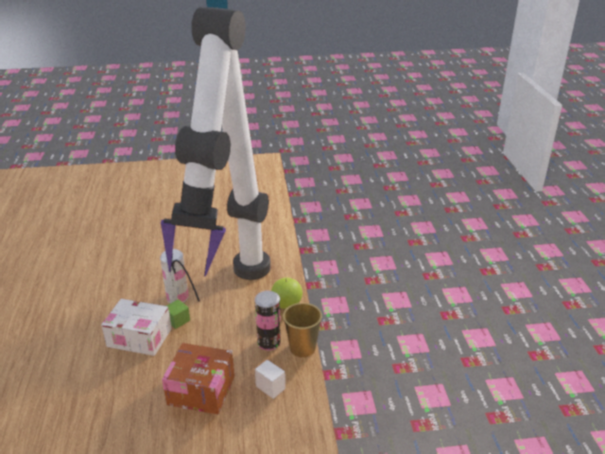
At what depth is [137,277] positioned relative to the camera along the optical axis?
5.335 feet

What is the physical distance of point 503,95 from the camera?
4347 millimetres

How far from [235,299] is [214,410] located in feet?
1.161

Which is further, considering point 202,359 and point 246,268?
point 246,268

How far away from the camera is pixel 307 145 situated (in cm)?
424.6

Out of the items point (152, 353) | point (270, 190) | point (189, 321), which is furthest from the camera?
point (270, 190)

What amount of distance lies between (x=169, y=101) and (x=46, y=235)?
10.757 feet

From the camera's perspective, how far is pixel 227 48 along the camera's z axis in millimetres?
1214

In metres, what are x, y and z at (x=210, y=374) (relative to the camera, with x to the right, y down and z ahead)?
(-0.181, 0.289, 1.244)

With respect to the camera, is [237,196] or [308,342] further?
[237,196]

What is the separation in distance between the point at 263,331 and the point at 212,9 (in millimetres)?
666

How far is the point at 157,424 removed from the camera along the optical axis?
1.237m

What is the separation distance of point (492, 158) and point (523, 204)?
0.573 metres

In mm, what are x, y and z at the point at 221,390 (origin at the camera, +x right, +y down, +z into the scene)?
(-160, 324, 1255)

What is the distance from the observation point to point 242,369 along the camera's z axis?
1.357m

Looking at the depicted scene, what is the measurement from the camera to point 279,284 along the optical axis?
1492mm

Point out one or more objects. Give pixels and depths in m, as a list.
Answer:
- cup [302, 337]: 1.339 m
- box [137, 326]: 1.372 m

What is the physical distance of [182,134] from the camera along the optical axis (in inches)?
46.64
